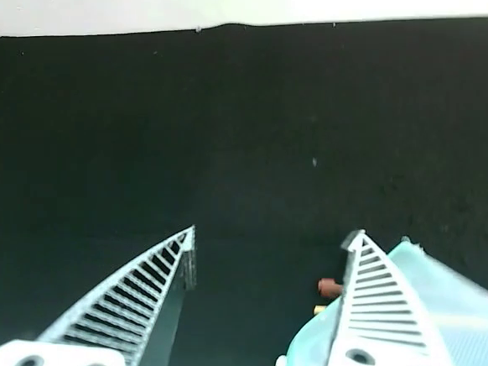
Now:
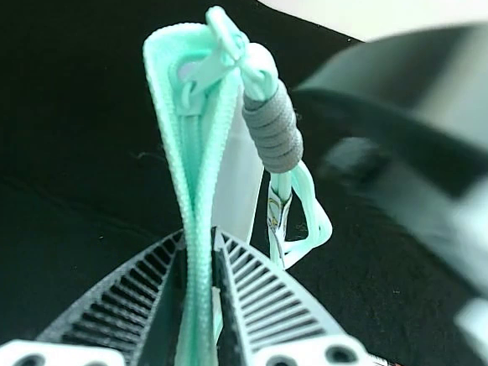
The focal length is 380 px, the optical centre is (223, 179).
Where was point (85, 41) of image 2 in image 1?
[120, 109]
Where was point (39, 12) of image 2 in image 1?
[81, 99]
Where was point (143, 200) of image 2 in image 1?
[200, 215]
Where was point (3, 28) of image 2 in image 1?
[60, 121]
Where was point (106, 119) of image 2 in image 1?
[154, 162]
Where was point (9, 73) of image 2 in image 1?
[74, 152]
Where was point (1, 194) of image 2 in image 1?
[94, 243]
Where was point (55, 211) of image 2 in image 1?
[137, 244]
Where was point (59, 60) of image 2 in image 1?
[106, 130]
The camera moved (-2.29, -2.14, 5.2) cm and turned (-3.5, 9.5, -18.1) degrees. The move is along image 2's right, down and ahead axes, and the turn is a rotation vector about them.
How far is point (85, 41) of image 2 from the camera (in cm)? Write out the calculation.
Same point in image 1: (120, 109)
Lens distortion: small
Without the rotation = (120, 109) rotated by (3.5, -9.5, 18.1) degrees = (81, 39)
Shift in x = 81 - 85 = -4 px, too small to triangulate
Depth ≈ 33.9 cm
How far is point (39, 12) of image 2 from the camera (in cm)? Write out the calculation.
Same point in image 1: (81, 99)
Lens distortion: small
Without the rotation = (81, 99) rotated by (3.5, -9.5, 18.1) degrees = (41, 13)
Shift in x = 41 - 39 = 2 px, too small to triangulate
Depth ≈ 34.0 cm
